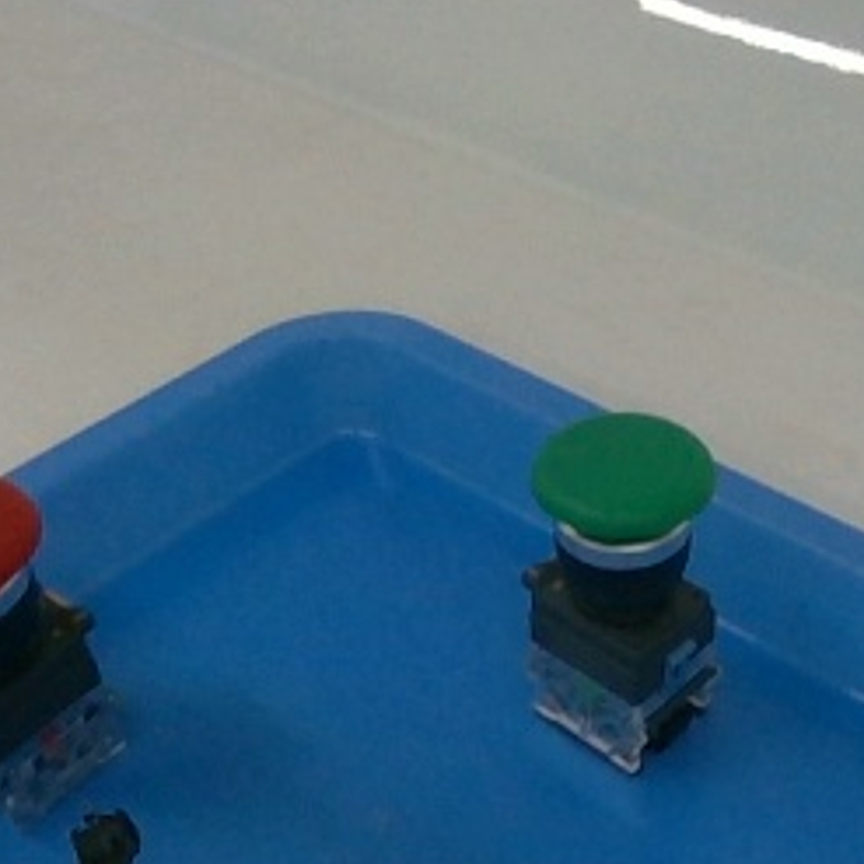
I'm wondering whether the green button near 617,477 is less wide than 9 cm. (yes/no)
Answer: yes
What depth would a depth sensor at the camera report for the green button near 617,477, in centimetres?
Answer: Close to 28.5 cm.
